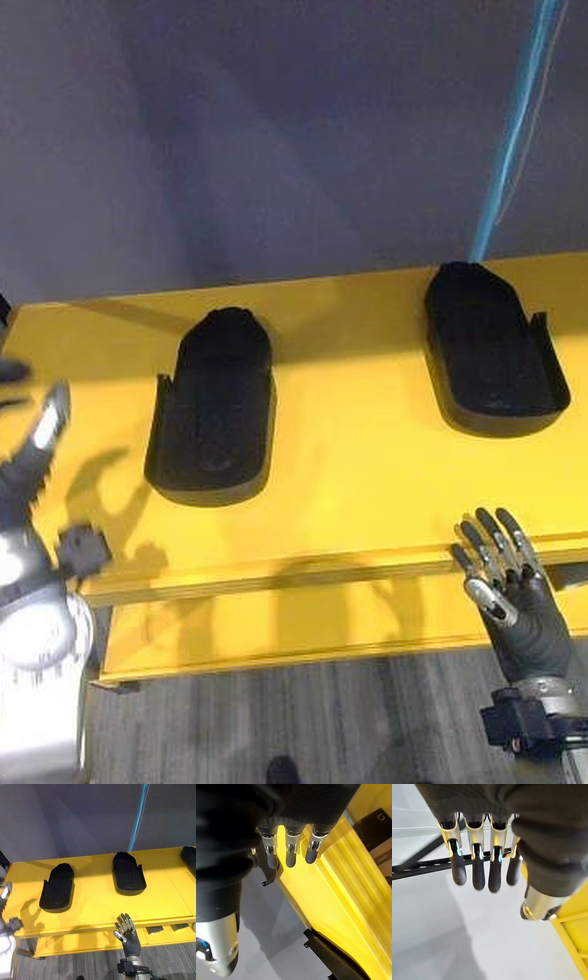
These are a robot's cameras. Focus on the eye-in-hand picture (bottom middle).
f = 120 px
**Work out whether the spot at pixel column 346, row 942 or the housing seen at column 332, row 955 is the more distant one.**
The housing seen at column 332, row 955.

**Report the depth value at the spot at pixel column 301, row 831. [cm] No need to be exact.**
12 cm.

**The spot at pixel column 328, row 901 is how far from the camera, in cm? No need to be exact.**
18 cm.

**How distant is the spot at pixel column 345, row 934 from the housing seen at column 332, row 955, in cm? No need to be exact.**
12 cm.

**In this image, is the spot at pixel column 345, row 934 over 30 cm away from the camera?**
No.

